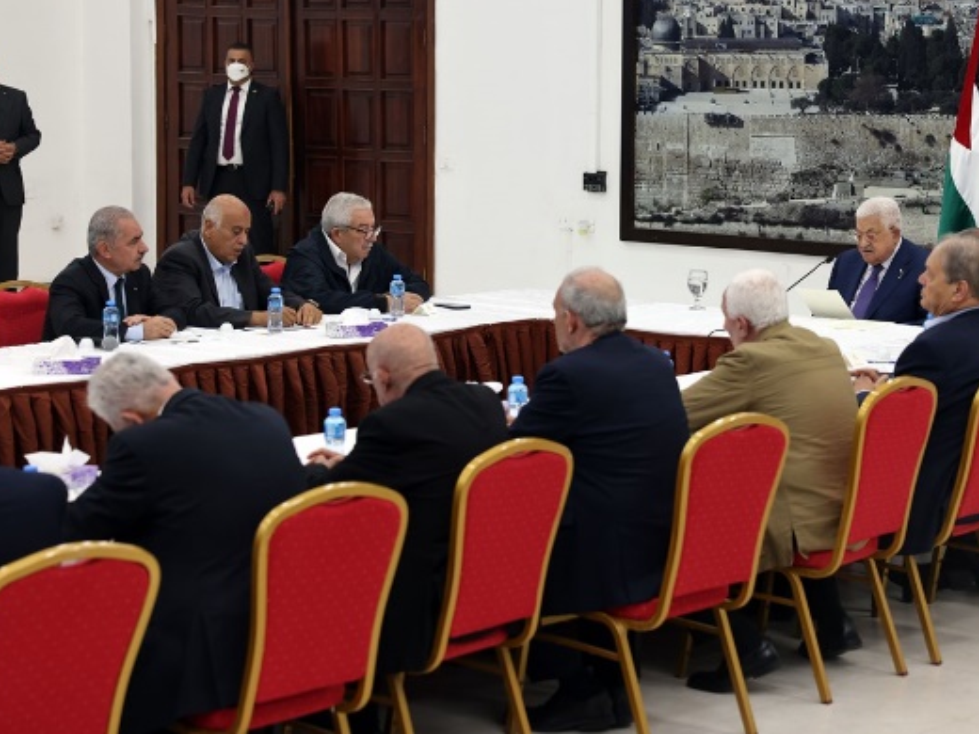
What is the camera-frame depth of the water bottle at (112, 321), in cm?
683.8
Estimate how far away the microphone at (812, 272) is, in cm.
1076.6
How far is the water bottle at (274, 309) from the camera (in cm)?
741.8
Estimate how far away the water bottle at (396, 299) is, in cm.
796.3
